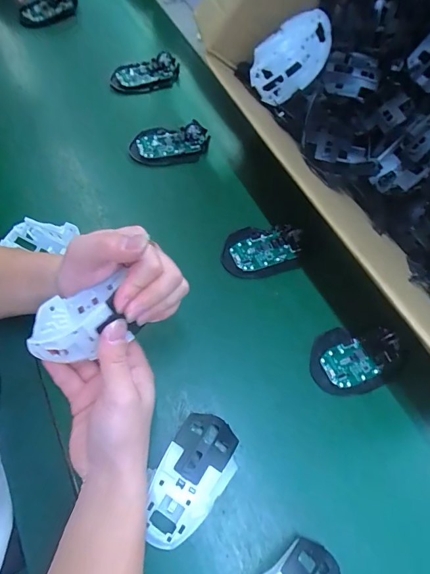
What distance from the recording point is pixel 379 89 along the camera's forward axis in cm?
45.2

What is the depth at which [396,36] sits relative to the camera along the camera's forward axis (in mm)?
442

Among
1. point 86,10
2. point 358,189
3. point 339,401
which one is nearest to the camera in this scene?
point 339,401

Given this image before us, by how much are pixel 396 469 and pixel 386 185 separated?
1.022 ft

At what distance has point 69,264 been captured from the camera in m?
0.296

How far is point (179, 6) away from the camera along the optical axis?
71.5 centimetres

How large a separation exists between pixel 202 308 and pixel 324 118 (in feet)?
0.907

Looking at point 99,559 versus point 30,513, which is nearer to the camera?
point 99,559

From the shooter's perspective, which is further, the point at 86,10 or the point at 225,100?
the point at 86,10

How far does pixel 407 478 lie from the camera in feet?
1.283

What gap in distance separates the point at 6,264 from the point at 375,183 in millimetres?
404

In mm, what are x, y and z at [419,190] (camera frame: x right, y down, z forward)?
(223, -105, 412)

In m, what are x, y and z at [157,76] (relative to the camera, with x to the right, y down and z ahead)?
(-0.095, -0.346, 0.622)

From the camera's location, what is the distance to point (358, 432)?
0.401m

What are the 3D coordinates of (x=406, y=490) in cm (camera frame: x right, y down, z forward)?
(19.6, 20.8, 38.6)

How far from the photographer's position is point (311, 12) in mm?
430

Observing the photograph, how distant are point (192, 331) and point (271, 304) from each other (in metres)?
0.102

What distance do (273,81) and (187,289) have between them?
294 millimetres

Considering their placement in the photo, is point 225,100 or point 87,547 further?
point 225,100

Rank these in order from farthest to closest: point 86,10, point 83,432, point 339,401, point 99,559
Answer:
point 86,10, point 339,401, point 83,432, point 99,559

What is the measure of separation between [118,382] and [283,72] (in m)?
0.395

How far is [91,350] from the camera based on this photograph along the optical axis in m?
0.320

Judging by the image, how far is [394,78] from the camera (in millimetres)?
437
